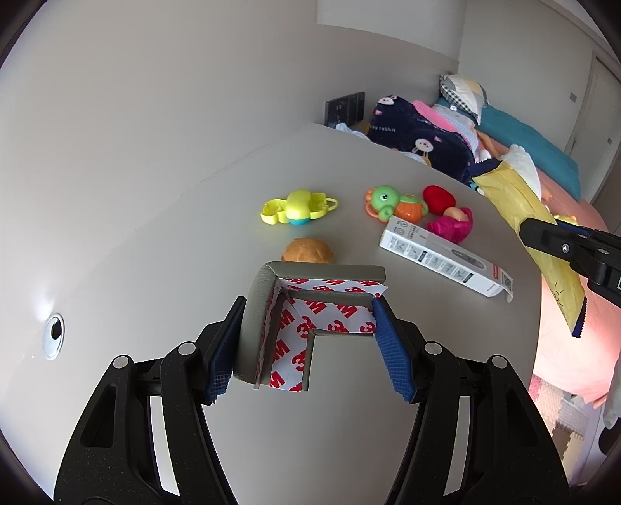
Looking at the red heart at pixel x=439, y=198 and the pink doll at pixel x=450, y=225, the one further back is the red heart.
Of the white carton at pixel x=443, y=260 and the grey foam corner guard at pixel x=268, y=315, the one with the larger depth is the white carton.
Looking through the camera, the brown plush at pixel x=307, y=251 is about 0.209 meters away.
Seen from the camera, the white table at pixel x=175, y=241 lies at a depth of 0.249 meters.
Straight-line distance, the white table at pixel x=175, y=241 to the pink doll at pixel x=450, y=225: 0.314 meters.
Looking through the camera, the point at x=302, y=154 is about 0.367 meters away.
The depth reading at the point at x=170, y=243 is 0.247 meters.
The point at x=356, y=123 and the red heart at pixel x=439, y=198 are 0.409 meters apart.
